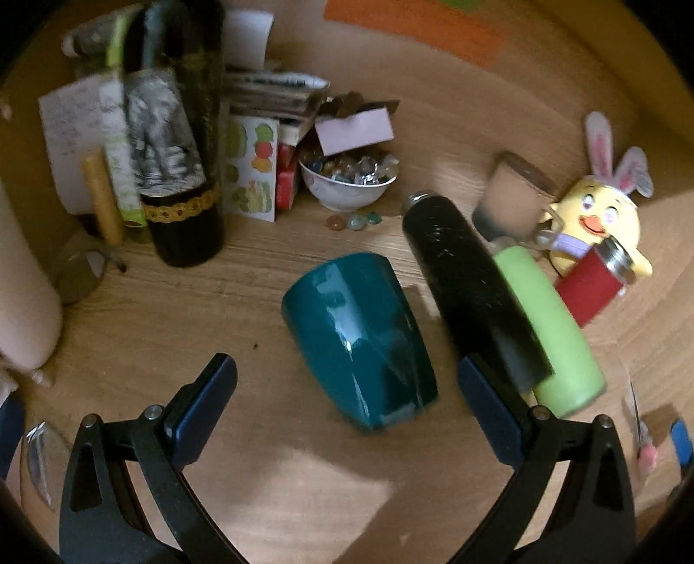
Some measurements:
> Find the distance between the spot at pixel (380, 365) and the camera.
12.1 centimetres
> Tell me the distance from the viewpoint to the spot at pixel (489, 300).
16.7 centimetres
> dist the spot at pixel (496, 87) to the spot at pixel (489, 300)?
28.1 centimetres
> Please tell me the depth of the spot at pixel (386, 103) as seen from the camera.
23.0 centimetres
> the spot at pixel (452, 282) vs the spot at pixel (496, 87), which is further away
The spot at pixel (496, 87)
